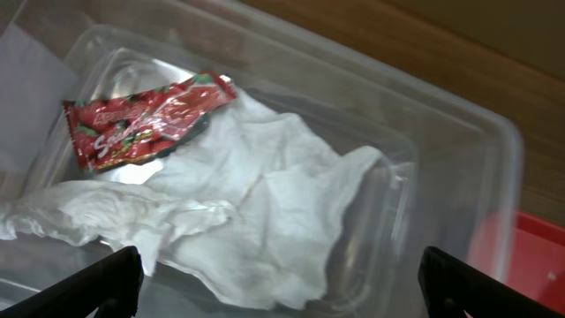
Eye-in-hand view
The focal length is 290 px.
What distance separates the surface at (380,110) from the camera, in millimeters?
It's about 225 millimeters away.
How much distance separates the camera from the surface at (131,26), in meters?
It's about 0.213 meters away.
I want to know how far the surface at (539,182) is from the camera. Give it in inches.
12.0 inches, roughly.
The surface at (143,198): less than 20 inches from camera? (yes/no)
Yes.
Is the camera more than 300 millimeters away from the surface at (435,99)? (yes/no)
No.
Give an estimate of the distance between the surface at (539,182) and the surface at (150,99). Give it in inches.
The distance is about 15.6 inches.
